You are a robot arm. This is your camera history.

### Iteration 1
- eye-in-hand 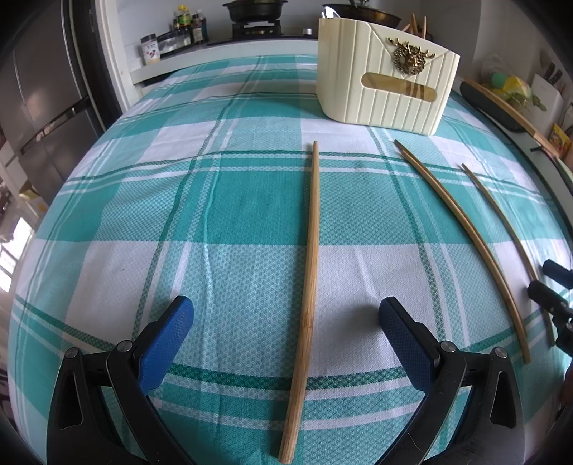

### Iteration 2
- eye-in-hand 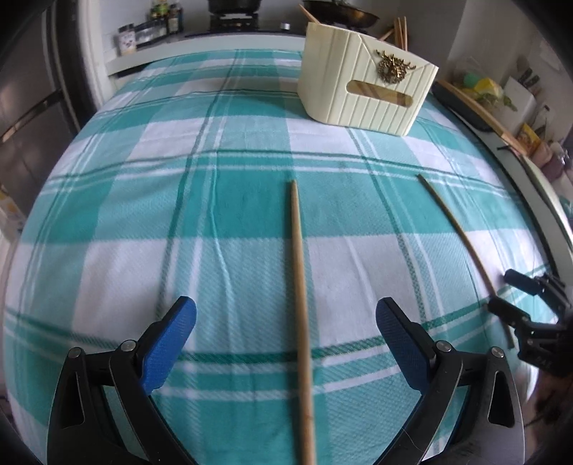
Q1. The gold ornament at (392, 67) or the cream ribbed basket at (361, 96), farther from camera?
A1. the cream ribbed basket

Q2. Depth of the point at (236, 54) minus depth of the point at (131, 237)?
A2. by 28.4 cm

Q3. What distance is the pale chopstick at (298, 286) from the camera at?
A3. It's 13.5 cm away.

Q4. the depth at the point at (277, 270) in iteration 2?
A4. About 14.0 cm.

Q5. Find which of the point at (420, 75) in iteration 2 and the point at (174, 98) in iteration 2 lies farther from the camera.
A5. It would be the point at (174, 98) in iteration 2.

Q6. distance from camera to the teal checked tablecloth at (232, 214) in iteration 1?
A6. The teal checked tablecloth at (232, 214) in iteration 1 sits about 14.7 cm away.

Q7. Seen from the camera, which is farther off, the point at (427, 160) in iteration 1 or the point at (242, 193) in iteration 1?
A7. The point at (427, 160) in iteration 1 lies farther out.

